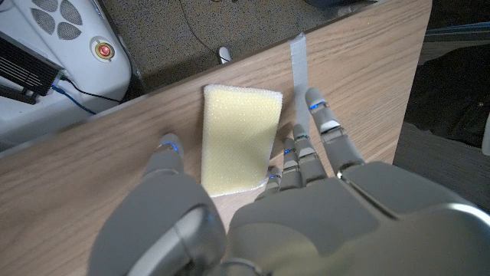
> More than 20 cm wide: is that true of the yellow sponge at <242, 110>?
Nope
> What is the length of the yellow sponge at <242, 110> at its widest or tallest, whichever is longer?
Measured end to end, the yellow sponge at <242, 110> is approximately 10.3 cm.
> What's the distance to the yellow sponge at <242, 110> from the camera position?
The image puts the yellow sponge at <242, 110> at a depth of 15.4 cm.
